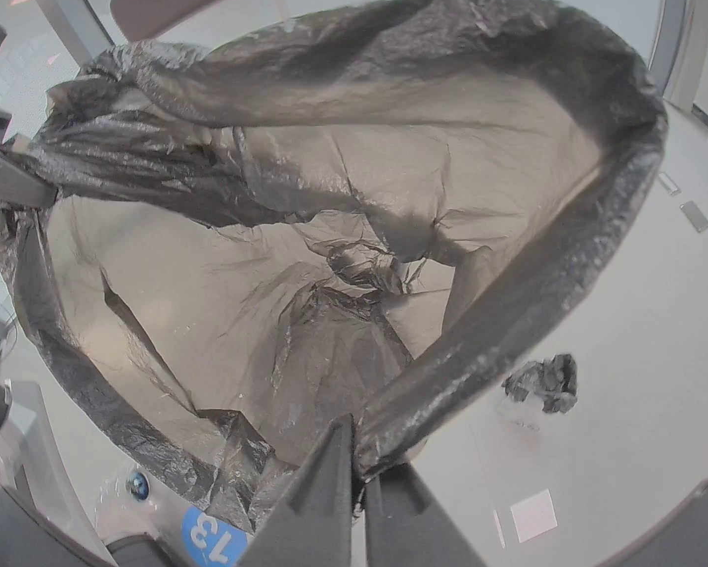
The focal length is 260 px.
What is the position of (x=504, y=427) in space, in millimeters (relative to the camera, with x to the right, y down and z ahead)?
(278, 266, 394)

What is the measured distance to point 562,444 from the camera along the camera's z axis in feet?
1.14

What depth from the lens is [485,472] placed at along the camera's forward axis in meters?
0.37

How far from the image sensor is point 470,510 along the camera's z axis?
34.1 cm

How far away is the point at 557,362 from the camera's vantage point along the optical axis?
0.29 m

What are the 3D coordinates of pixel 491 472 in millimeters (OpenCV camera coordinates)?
(251, 343, 364)

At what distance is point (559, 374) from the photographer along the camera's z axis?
0.947ft

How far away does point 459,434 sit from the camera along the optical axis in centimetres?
41.2

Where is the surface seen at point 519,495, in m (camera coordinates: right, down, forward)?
(0.303, 0.385, 0.329)

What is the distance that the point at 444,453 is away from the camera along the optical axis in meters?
0.40

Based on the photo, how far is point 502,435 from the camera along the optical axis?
390 mm

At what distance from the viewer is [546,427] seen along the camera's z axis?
1.226 ft

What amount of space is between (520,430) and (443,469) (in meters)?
0.16
